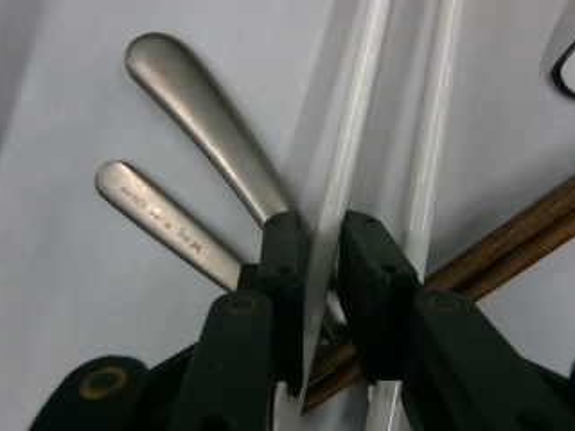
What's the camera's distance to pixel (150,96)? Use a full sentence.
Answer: The camera's distance to pixel (150,96) comes out to 112 mm.
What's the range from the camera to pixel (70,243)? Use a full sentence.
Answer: Pixel (70,243) is at a depth of 121 mm.
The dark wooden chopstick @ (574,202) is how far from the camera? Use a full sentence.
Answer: In camera coordinates, the dark wooden chopstick @ (574,202) has a depth of 108 mm.
